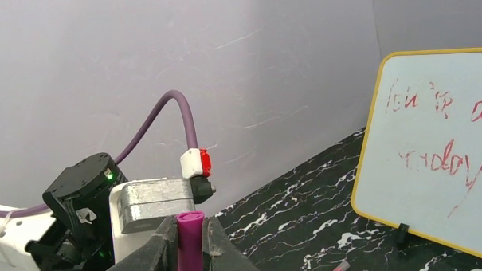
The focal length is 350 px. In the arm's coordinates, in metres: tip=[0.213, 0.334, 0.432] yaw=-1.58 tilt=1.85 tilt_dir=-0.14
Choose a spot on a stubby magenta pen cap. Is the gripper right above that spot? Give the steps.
Stubby magenta pen cap: at (191, 255)
Going straight down, the gripper lands: below the picture
Error right in the picture ≈ -0.001 m
Error up in the picture ≈ -0.016 m (measured parallel to the ground, though from here the point appears above the landing spot)
Picture right, in the arm's axes = (cos(yaw), sin(yaw)) = (cos(-1.58), sin(-1.58)) = (-0.009, -1.000)
Picture up, in the arm's axes = (-sin(yaw), cos(yaw)) = (1.000, -0.009)
Move = error right × picture right + error up × picture up = -0.001 × (-0.009, -1.000) + (-0.016) × (1.000, -0.009) = (-0.016, 0.001) m
New position = tip + move = (0.213, 0.334) + (-0.016, 0.001) = (0.197, 0.335) m
Length of the move = √((-0.016)² + 0.001²) = 0.016 m
Lined up (within 0.02 m)? 0.016 < 0.02, so yes
